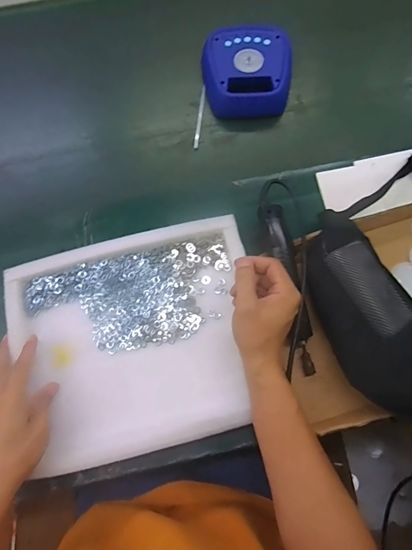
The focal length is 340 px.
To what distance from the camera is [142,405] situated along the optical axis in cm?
46.5

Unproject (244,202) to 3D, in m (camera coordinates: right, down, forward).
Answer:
(0.062, -0.118, 0.551)

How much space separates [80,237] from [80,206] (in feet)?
0.19

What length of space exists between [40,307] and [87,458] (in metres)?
0.22

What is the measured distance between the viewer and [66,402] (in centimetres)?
46.0

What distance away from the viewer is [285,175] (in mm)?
578

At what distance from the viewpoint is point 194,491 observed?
531 millimetres

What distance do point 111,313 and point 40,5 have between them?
2.244 ft

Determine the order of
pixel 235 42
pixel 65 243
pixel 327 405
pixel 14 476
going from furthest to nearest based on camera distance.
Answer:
pixel 235 42, pixel 65 243, pixel 327 405, pixel 14 476

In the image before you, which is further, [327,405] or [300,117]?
[300,117]

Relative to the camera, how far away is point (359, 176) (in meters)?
0.59

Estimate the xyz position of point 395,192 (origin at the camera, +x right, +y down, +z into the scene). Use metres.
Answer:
(0.312, -0.136, 0.561)

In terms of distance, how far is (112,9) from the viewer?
0.74 metres

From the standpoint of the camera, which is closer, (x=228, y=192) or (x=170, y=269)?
(x=170, y=269)

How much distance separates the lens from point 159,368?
18.99 inches

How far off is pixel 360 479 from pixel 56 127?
1316mm

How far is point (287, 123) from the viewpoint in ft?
2.04

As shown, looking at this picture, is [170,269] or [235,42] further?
[235,42]

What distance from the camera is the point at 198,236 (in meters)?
0.52

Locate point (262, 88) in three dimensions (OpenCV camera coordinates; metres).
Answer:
(0.099, -0.324, 0.594)

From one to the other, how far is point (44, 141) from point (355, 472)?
1309 mm

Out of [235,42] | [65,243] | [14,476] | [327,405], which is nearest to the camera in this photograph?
[14,476]

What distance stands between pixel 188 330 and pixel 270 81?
0.45 metres
